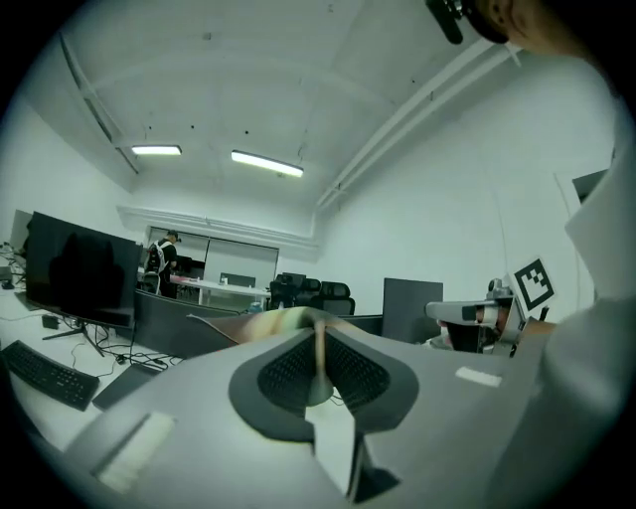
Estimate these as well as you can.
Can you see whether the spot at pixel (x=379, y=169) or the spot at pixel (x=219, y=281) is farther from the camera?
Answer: The spot at pixel (x=219, y=281)
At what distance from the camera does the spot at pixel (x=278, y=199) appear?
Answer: Around 361 centimetres
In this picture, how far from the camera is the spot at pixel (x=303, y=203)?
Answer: Around 381 centimetres
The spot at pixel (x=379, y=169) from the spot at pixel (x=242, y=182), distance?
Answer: Around 314 centimetres
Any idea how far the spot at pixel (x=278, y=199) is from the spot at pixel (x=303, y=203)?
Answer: Around 65 centimetres
